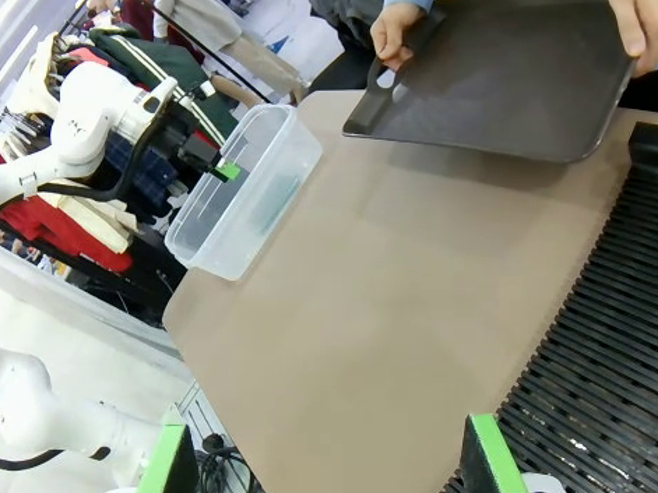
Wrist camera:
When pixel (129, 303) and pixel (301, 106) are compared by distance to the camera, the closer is pixel (301, 106).
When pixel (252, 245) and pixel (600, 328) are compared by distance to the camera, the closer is pixel (600, 328).
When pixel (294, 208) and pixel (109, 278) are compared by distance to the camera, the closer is pixel (294, 208).
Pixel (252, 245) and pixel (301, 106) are 38 centimetres apart.
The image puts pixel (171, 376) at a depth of 202 centimetres.
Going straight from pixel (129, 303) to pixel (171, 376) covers 51 centimetres.
